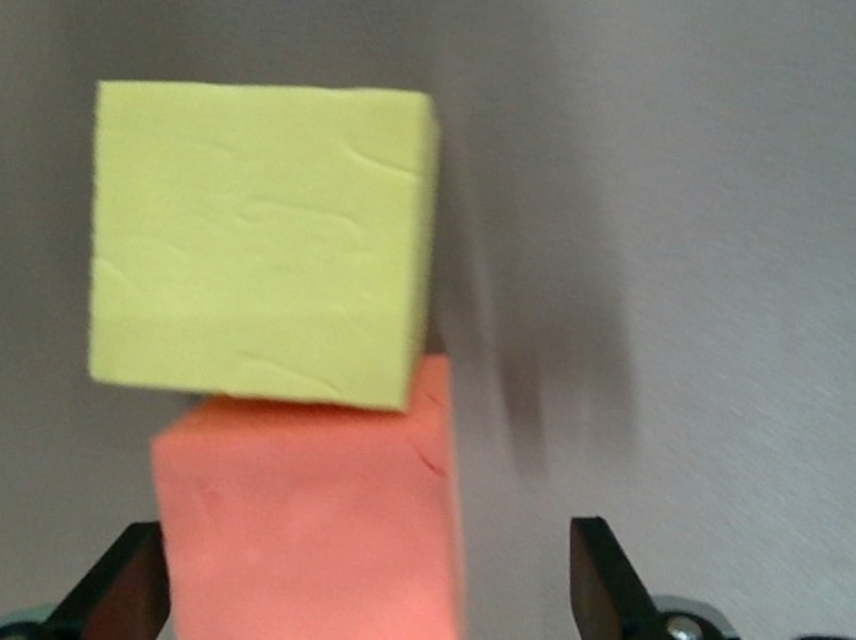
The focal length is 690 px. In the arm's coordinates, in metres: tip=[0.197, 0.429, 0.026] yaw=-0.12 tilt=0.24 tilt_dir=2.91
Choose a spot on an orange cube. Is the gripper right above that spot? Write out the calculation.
Orange cube: pixel (315, 552)
Spot straight below the gripper: (370, 528)
Offset right in the image ≈ 0.000 m
Offset up in the image ≈ 0.010 m (measured in the arm's xy plane; from this camera angle, the point appears below the landing spot)
Image right, in the arm's axes = (cos(yaw), sin(yaw)) = (cos(-0.12), sin(-0.12)) = (0.993, -0.120)
Image up, in the arm's axes = (-sin(yaw), cos(yaw)) = (0.120, 0.993)
Move = offset right × image right + offset up × image up = 0.000 × (0.993, -0.120) + 0.010 × (0.120, 0.993) = (0.001, 0.010) m
Target = tip + move = (0.197, 0.429) + (0.001, 0.010) = (0.198, 0.439) m
Distance to move = √(0.001² + 0.010²) = 0.010 m
Lined up (within 0.02 m)? 0.010 < 0.02, so yes
